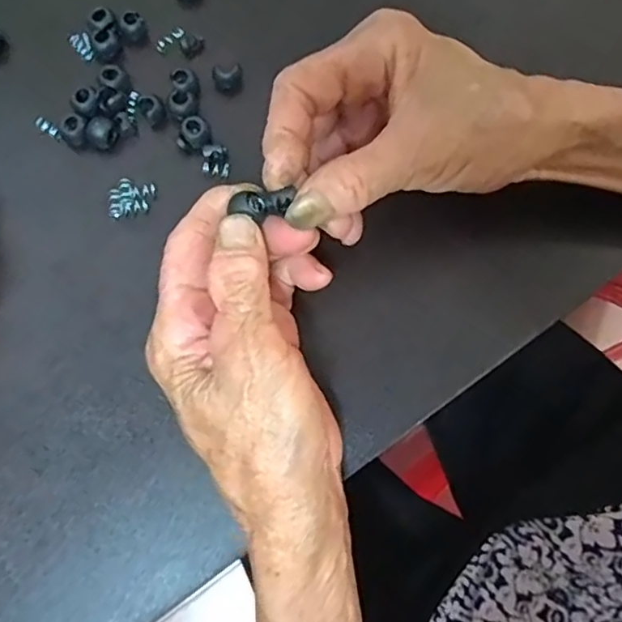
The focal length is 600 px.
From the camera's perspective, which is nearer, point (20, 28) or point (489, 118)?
point (489, 118)

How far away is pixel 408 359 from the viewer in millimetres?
299

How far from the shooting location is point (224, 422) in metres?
0.213

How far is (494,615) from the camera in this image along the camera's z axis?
381mm

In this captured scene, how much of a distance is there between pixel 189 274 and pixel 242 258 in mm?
25

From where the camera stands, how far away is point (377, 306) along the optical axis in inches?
12.03

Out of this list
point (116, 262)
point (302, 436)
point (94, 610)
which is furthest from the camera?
point (116, 262)

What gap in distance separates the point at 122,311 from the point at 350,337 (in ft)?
0.368

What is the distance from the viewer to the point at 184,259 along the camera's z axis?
233 mm

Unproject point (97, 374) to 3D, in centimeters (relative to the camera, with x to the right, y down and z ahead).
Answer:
(-10.0, 2.9, 27.8)

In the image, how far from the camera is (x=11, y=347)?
27.9 centimetres

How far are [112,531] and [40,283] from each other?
122 mm

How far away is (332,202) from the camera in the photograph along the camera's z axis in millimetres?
228

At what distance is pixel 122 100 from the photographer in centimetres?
29.7

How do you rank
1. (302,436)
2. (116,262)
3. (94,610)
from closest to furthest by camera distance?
(302,436)
(94,610)
(116,262)

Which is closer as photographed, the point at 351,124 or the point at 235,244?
the point at 235,244

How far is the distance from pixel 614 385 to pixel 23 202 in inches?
18.49

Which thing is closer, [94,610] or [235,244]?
[235,244]

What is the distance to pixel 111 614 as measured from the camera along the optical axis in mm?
261

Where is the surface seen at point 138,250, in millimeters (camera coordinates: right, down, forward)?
(-87, -31, 294)

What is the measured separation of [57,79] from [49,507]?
0.220 meters

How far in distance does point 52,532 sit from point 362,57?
24.0cm

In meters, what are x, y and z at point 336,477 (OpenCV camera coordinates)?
(0.010, 0.065, 0.240)
